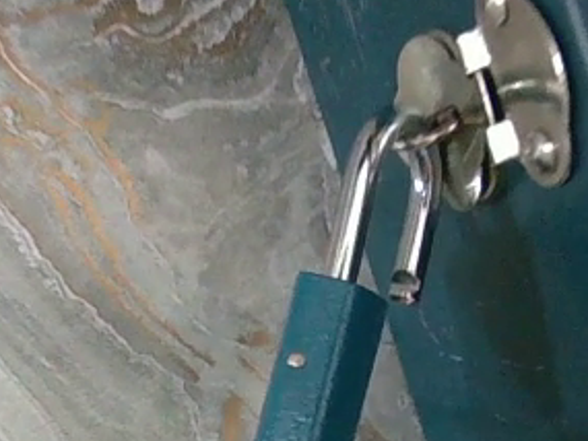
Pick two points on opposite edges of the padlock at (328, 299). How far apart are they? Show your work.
Physical size ~ 1.1 cm
Edges: (296, 286), (384, 322)
Size in pixels = sqrt((384 - 296)**2 + (322 - 286)**2) = 95 px
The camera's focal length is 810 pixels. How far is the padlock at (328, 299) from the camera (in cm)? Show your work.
Distance from the camera = focal length * physical size / size in pixels = 810 * 1.1 / 95 = 9.4 cm
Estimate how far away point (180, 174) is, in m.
0.138
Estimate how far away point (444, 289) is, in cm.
11.1
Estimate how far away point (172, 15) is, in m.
0.140
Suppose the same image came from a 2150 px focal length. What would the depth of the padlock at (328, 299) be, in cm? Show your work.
Distance from the camera = focal length * physical size / size in pixels = 2150 * 1.1 / 95 = 24.9 cm
